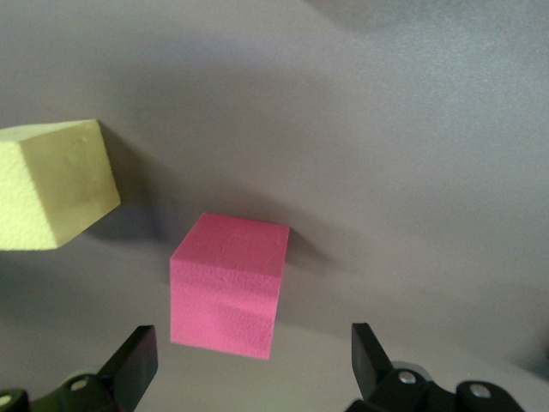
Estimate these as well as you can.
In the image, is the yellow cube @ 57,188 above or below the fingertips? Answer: above
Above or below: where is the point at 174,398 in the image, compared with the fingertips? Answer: below
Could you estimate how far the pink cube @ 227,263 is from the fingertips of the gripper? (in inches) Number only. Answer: 1.4
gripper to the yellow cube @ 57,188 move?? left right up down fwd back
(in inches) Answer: left: 4.2, up: 2.7 and forward: 0.9
